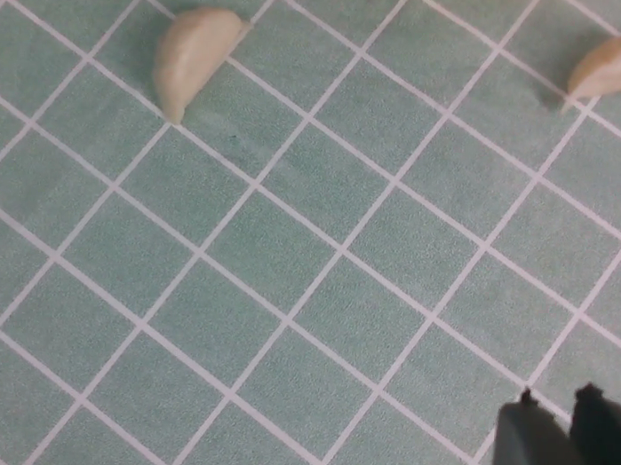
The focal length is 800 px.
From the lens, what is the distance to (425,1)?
390 millimetres

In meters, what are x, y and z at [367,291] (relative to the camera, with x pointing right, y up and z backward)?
(0.025, -0.026, -0.354)

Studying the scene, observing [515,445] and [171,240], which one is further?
[171,240]

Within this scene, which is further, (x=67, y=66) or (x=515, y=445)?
(x=67, y=66)

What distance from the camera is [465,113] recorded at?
0.378m

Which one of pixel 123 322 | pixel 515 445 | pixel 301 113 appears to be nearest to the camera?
pixel 515 445

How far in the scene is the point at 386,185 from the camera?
36.7 cm

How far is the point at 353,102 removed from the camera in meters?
0.375

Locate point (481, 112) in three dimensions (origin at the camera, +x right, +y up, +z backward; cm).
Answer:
(7.8, 5.5, -37.9)

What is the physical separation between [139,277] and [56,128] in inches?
3.13

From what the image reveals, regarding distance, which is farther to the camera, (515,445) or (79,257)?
(79,257)

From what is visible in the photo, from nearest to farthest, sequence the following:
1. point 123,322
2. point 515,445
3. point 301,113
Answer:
1. point 515,445
2. point 123,322
3. point 301,113

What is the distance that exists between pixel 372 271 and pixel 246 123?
8.8 centimetres

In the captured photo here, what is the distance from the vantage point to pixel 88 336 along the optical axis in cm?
33.9

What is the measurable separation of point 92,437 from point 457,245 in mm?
178

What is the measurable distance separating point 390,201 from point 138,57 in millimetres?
134

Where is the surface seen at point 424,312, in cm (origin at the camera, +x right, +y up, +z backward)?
(4.9, -3.5, -35.4)

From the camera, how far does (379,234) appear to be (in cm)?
36.1

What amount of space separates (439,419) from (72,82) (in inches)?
8.73

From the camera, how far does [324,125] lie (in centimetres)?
37.1

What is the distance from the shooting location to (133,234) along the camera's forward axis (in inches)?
13.84

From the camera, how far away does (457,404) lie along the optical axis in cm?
34.6

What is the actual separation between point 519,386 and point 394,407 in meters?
0.054
